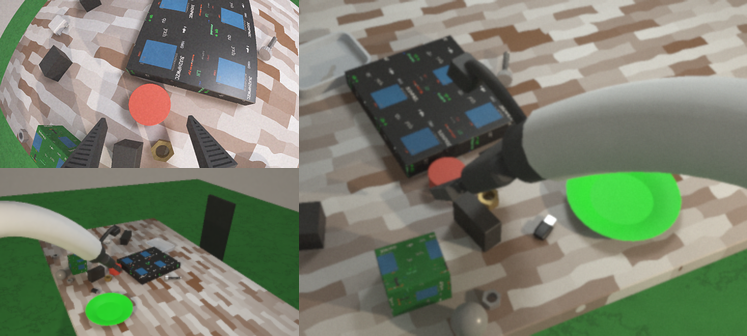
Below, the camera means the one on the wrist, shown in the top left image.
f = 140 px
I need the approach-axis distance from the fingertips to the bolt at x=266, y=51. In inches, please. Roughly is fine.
2 in.
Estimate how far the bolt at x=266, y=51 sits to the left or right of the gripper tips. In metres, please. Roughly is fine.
Right by 0.19 m.
